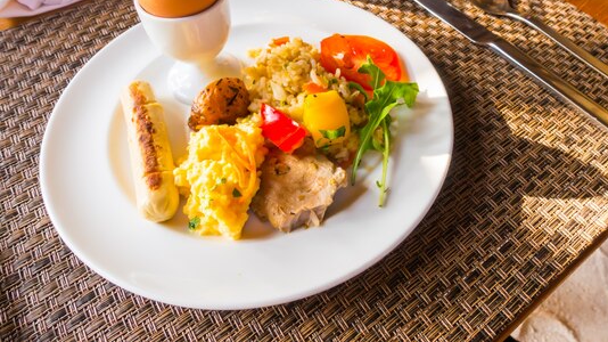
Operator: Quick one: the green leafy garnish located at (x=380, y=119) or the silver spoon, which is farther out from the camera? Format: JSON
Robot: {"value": "silver spoon"}
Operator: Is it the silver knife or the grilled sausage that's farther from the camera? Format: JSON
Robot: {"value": "silver knife"}
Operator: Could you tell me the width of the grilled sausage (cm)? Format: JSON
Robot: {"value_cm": 2.3}
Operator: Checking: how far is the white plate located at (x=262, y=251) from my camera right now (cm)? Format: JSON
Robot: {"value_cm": 43.0}
